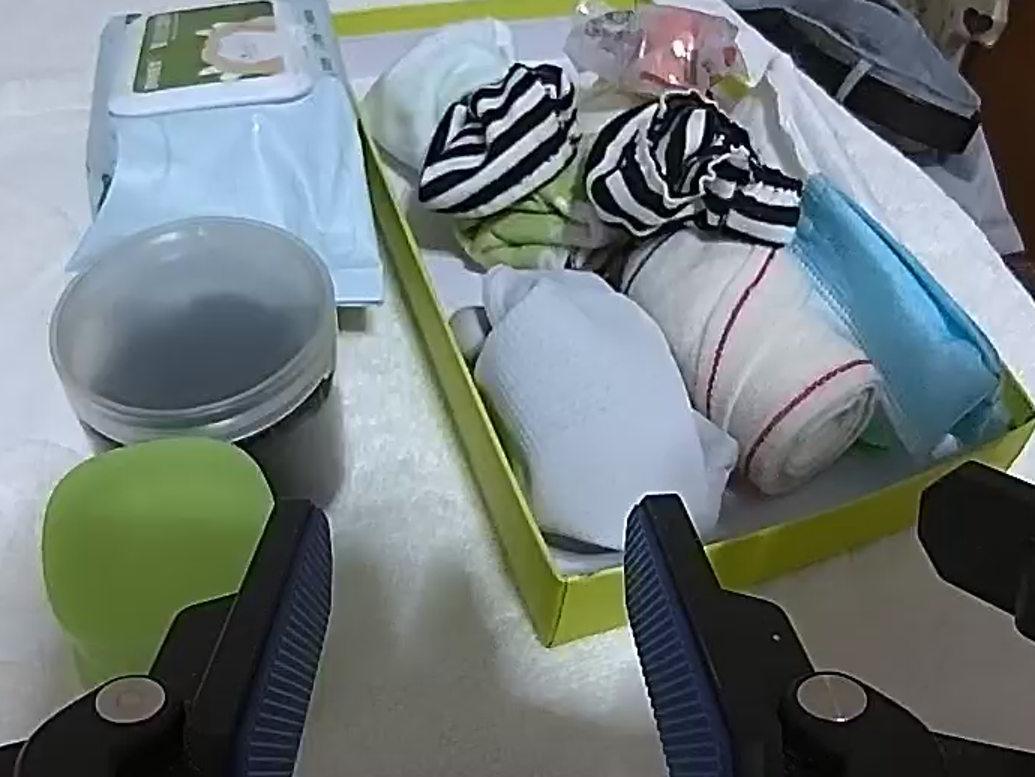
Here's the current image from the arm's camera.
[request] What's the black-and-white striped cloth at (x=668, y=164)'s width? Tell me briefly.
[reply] Probably around 5.7 cm.
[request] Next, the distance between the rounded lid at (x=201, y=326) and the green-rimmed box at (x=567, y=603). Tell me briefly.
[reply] Straight line: 10.5 cm.
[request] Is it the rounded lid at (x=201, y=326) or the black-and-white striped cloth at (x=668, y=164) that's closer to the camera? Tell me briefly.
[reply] That would be the rounded lid.
